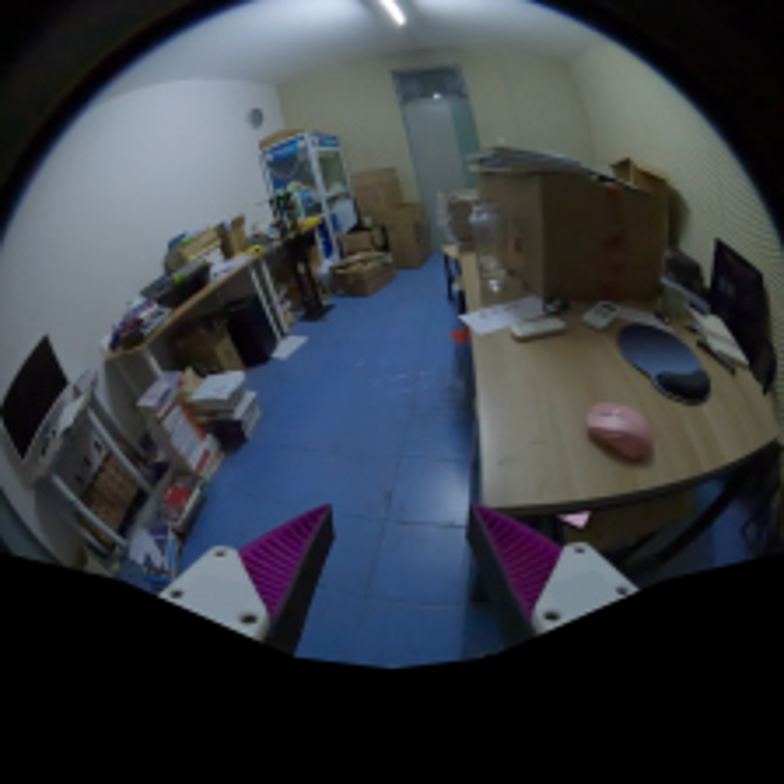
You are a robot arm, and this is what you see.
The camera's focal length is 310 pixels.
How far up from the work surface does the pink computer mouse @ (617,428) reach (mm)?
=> Its top is 33 mm up.
